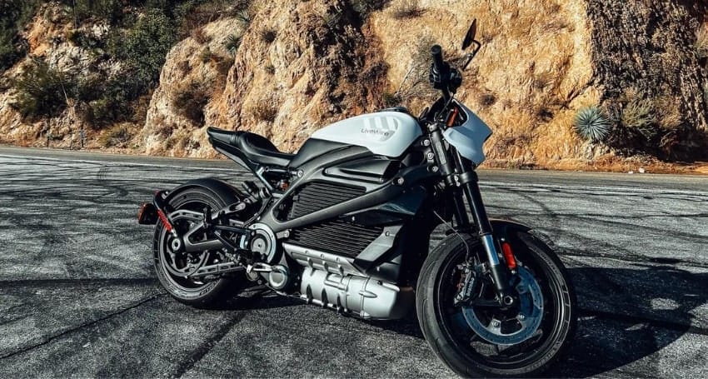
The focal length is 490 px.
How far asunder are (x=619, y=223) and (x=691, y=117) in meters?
15.4

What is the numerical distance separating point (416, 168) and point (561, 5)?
66.4 ft

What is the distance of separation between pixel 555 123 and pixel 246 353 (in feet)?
57.8

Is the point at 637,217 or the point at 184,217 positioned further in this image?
the point at 637,217

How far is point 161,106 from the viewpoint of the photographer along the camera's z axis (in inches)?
1019

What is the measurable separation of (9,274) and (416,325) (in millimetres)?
3492

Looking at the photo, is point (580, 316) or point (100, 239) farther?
point (100, 239)

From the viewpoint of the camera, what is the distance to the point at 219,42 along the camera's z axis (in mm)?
26906

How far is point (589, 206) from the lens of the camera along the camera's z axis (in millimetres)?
7820

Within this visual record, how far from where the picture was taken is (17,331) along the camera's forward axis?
10.2 ft

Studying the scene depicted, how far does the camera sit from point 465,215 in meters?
2.87

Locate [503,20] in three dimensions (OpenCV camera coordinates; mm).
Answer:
(6328, -7156, 20891)

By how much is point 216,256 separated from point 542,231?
4.02m

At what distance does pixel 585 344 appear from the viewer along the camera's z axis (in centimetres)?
300

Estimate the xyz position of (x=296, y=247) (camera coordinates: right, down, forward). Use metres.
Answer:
(-0.36, 0.37, 3.15)

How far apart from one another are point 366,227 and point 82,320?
6.65ft

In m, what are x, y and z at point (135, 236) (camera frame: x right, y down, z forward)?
(-2.47, 0.54, 5.58)

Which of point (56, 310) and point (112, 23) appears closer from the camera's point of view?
point (56, 310)

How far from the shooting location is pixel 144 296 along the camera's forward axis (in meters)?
3.78

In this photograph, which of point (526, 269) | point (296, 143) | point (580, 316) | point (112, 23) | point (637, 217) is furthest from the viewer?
point (112, 23)

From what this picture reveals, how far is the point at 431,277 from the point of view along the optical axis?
2691mm

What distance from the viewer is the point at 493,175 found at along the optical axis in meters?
13.1

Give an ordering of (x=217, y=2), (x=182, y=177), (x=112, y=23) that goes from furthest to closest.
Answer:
(x=112, y=23) → (x=217, y=2) → (x=182, y=177)
